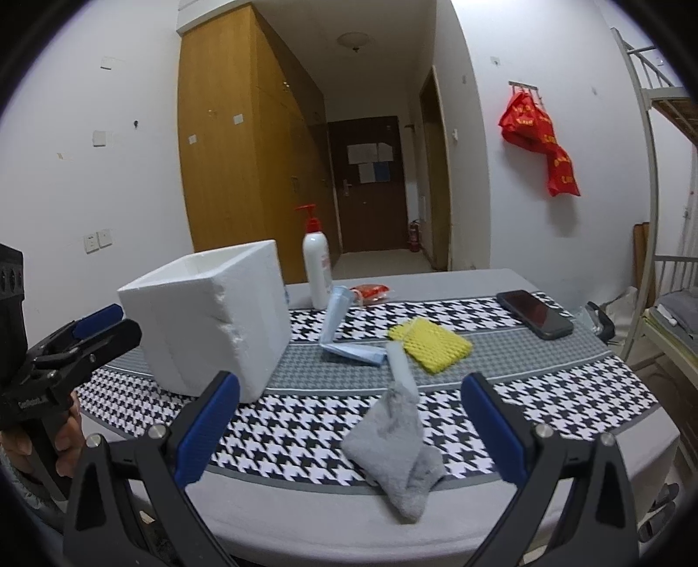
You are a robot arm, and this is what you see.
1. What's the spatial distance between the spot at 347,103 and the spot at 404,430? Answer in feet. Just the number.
13.8
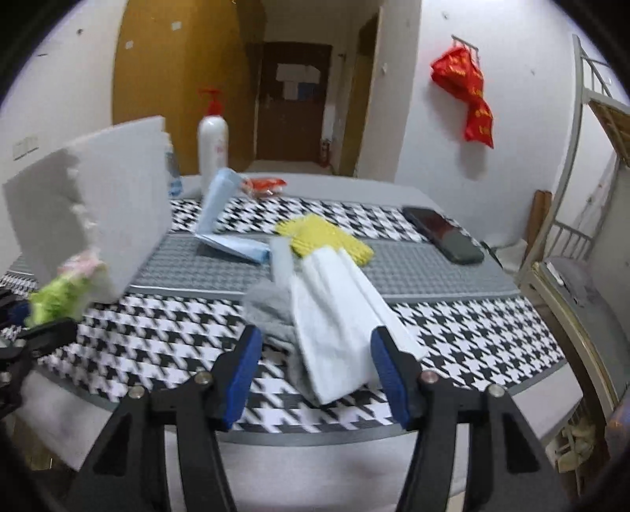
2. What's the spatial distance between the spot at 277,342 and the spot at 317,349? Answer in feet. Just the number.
0.1
